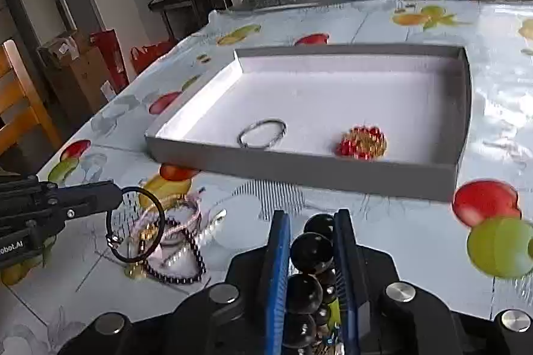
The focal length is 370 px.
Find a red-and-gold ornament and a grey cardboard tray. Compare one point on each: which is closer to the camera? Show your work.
Red-and-gold ornament: pixel (362, 142), depth ≈ 31.0 cm
Grey cardboard tray: pixel (313, 169), depth ≈ 28.0 cm
Depths: 28.0 < 31.0
Closer to the camera: grey cardboard tray
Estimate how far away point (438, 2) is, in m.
0.575
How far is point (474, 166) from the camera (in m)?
0.275
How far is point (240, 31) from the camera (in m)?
0.655
